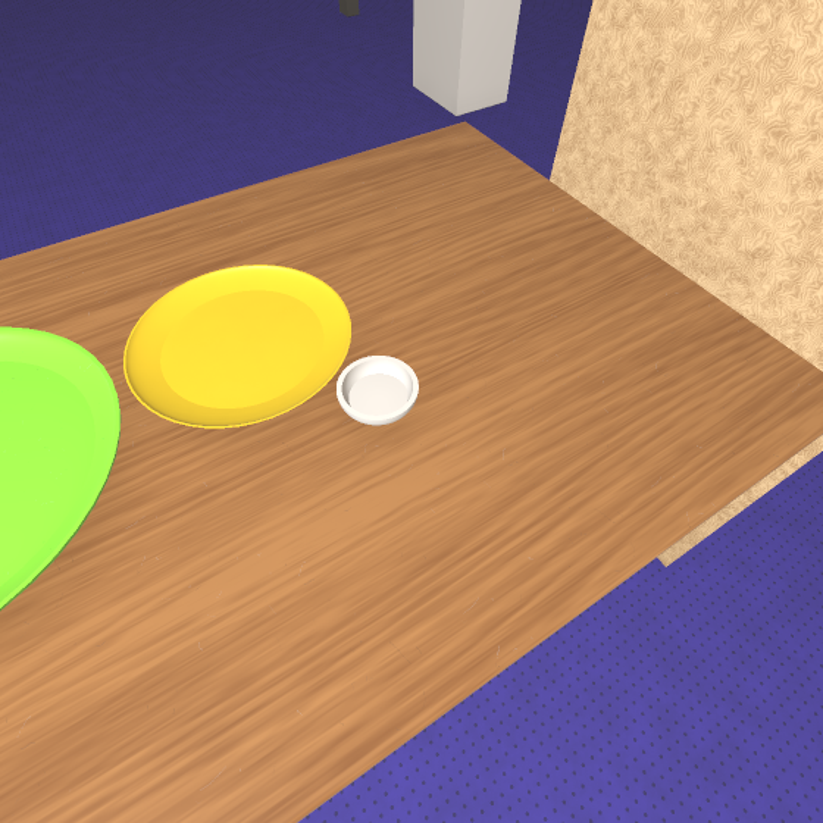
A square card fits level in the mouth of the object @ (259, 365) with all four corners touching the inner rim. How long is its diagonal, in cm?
17.5 cm
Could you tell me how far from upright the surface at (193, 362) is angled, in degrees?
90°
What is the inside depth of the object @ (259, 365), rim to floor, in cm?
0.9 cm
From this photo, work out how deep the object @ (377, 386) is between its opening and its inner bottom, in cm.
1.2 cm
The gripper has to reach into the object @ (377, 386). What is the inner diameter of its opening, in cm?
5.3 cm
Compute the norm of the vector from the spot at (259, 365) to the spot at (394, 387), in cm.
10.9 cm
